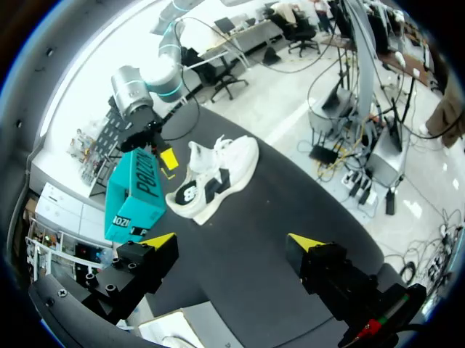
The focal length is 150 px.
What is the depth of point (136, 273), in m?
0.050
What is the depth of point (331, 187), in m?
0.845
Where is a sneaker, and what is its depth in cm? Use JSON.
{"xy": [220, 170], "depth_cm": 37.3}
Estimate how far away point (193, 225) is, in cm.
43.2
